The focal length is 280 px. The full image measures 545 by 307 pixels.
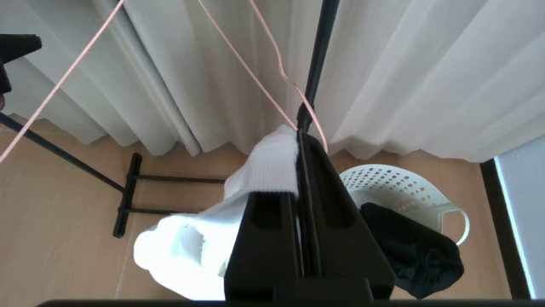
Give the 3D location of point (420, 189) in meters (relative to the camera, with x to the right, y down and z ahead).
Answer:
(0.579, 0.137, 1.070)

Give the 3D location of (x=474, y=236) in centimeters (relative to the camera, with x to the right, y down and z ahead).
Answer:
(94.5, 38.1, 127.2)

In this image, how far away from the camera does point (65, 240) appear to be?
1.228 m

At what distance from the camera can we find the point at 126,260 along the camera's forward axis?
3.940 feet

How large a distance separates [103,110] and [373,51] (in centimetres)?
100.3

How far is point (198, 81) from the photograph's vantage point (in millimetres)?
911

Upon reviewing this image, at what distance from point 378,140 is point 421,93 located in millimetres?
335

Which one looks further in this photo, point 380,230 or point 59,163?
point 59,163

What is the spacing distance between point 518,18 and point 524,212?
0.928 m

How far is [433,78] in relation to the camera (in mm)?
800

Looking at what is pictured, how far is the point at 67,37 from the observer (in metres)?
0.709

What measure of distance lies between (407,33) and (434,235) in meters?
0.642

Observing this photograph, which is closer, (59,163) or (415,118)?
(415,118)

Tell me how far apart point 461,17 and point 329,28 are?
1.493ft

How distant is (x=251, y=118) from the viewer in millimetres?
1096

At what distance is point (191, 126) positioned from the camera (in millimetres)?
1112

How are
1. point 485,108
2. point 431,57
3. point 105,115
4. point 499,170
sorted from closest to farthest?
point 431,57 → point 485,108 → point 105,115 → point 499,170

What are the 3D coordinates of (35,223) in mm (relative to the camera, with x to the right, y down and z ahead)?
(-1077, 314, 1254)

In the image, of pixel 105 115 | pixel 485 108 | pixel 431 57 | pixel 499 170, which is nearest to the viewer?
pixel 431 57

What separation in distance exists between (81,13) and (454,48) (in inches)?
36.58

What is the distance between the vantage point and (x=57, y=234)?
1.236 meters

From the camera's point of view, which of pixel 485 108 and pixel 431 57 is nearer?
pixel 431 57

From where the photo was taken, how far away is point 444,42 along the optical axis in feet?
2.209
